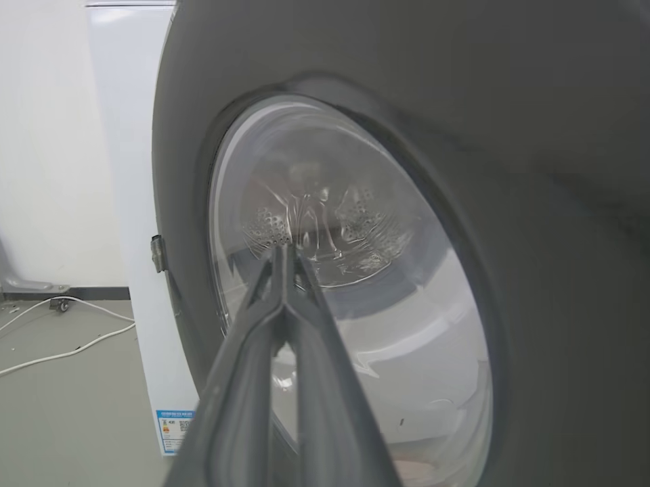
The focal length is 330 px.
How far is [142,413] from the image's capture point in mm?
700

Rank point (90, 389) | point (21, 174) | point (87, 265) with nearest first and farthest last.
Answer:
point (90, 389) → point (21, 174) → point (87, 265)

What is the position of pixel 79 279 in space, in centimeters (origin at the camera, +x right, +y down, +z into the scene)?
(-83.7, 12.3, 105.0)

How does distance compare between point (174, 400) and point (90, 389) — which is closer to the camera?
point (174, 400)

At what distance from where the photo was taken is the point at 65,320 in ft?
3.182

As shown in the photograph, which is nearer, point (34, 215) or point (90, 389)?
point (90, 389)

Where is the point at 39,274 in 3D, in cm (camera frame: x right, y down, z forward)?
(-96.5, 10.7, 102.0)

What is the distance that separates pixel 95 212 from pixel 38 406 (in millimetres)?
551

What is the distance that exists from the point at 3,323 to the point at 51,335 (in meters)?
0.202

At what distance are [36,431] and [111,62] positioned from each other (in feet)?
2.513

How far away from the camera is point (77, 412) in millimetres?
687

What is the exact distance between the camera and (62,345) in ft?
2.870

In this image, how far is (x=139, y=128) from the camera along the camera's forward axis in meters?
0.376

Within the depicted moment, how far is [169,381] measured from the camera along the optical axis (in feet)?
1.729

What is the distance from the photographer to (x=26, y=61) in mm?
775

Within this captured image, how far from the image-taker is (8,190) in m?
0.904

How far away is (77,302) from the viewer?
1062mm

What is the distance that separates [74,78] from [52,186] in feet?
1.088

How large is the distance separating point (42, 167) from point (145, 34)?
2.783ft

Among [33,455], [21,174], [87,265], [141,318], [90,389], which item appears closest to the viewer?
[141,318]

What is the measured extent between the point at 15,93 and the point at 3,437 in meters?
0.868

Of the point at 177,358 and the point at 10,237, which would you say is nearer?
the point at 177,358

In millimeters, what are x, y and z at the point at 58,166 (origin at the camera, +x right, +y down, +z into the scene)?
(-794, -231, 897)
